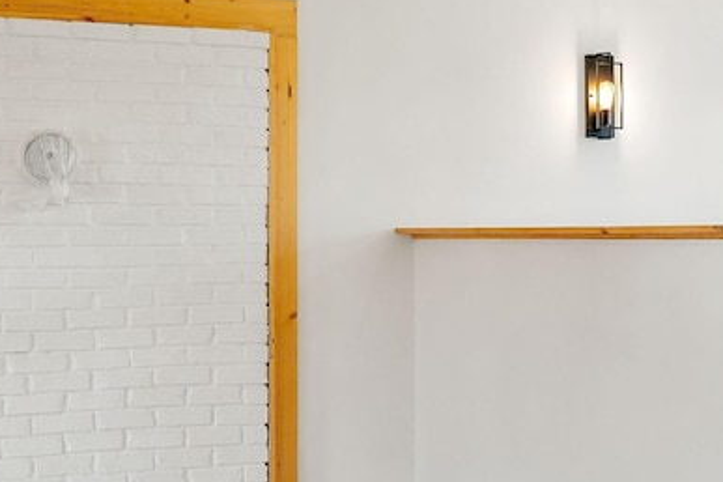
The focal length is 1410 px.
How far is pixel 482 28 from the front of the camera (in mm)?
5122

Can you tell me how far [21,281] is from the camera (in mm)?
4506

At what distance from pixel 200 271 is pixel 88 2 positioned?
95cm

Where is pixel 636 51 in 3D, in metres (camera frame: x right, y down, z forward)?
(1.05, -0.72, 5.38)

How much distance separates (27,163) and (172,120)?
19.8 inches

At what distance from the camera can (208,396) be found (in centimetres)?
474

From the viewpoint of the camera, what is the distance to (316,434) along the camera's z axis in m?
4.92

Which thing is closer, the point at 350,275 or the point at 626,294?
the point at 626,294

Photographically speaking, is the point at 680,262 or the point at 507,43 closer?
the point at 680,262

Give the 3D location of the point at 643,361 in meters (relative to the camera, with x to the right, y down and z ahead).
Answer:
(0.73, 0.31, 3.64)

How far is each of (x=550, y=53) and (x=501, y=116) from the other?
0.32 metres

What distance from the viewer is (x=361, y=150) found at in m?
4.97

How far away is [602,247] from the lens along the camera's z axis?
384cm

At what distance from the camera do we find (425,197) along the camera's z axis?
5.05m

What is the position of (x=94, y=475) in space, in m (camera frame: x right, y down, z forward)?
(-0.86, 0.76, 4.59)

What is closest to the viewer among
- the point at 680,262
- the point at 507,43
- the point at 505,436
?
the point at 680,262

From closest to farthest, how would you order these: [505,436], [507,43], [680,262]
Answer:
[680,262] → [505,436] → [507,43]

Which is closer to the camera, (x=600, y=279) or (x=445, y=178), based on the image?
(x=600, y=279)

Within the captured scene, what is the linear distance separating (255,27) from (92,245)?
3.02 feet

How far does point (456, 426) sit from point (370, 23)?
4.71 feet

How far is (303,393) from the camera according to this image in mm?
4898

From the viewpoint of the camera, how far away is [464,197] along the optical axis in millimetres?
5101

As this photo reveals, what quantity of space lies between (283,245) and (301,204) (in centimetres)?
16
